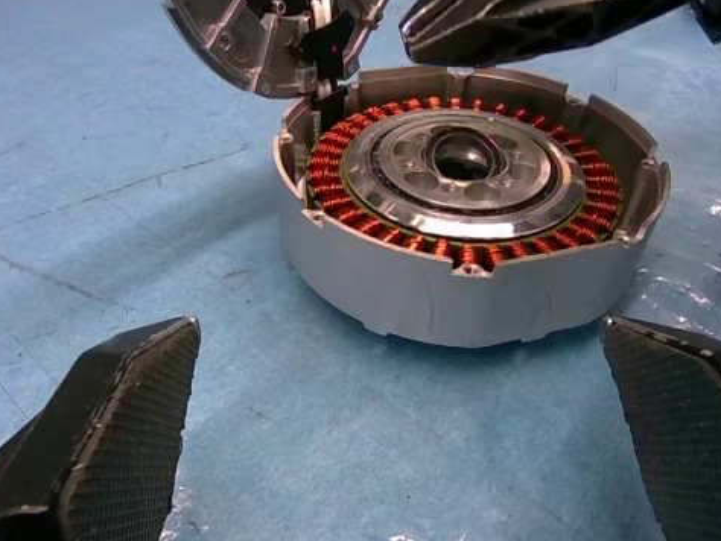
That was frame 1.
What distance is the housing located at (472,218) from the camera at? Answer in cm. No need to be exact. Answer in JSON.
{"result_cm": 13}

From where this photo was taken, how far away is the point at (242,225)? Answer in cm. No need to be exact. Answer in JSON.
{"result_cm": 17}

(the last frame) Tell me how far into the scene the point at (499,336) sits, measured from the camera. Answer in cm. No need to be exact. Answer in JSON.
{"result_cm": 13}

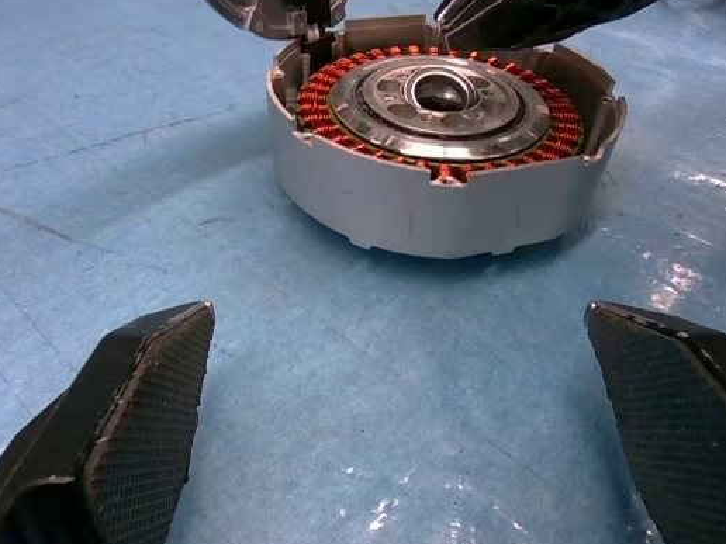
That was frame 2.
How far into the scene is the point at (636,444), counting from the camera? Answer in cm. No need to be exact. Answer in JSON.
{"result_cm": 9}

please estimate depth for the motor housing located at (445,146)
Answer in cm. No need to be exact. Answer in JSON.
{"result_cm": 13}

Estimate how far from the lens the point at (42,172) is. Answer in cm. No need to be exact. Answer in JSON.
{"result_cm": 16}

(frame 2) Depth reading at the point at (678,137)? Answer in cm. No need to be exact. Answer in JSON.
{"result_cm": 19}

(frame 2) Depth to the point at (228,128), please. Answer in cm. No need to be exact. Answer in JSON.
{"result_cm": 18}

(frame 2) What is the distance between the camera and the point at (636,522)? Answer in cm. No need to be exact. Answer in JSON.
{"result_cm": 9}

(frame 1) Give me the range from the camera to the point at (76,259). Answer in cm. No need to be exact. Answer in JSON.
{"result_cm": 15}

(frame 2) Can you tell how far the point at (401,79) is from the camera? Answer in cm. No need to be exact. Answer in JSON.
{"result_cm": 15}

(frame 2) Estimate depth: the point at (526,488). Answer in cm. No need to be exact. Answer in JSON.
{"result_cm": 10}

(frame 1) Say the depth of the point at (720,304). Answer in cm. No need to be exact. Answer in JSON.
{"result_cm": 15}

